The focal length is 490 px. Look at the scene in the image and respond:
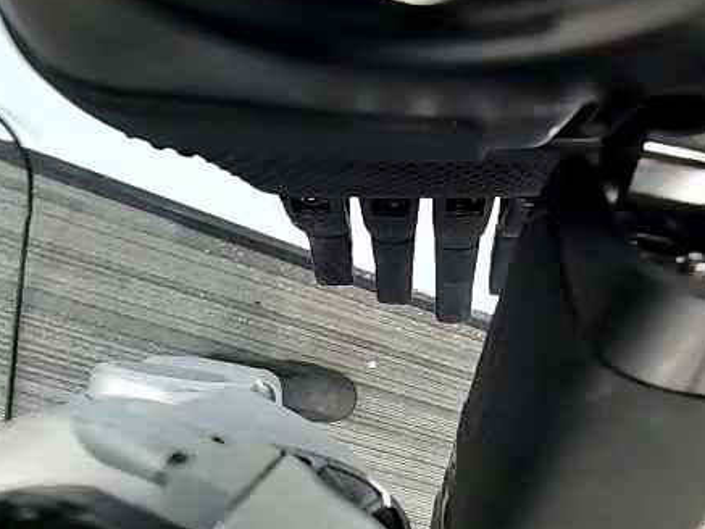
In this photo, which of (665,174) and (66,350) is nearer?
(665,174)

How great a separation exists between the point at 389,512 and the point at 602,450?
105 mm

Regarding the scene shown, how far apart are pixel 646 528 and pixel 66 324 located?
2.030 feet

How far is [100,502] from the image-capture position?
3.79 inches

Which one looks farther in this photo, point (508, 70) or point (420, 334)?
point (420, 334)

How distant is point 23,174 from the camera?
1.913 feet

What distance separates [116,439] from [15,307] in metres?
0.54

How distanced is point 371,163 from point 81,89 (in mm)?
39

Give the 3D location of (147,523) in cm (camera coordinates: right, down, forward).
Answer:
(-3.6, 4.7, 9.4)

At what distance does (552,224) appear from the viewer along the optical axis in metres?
0.06

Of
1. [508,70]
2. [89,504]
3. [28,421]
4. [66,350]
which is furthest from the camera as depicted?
[66,350]

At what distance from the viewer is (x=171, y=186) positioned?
54.1 cm

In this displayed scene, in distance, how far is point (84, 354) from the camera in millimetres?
576

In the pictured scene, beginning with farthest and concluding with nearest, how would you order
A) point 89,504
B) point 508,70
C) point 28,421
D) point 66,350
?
1. point 66,350
2. point 28,421
3. point 89,504
4. point 508,70

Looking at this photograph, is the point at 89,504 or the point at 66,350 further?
the point at 66,350

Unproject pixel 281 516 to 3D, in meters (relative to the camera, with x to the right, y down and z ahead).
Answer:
(-0.015, 0.055, 0.109)

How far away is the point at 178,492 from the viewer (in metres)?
0.11

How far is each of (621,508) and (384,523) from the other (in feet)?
0.30

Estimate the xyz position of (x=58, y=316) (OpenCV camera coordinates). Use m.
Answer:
(-0.307, 0.057, 0.576)

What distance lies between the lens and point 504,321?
0.07 metres

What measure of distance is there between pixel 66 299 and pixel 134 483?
0.53m

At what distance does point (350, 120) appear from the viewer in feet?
0.20

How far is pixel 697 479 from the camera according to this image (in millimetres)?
54
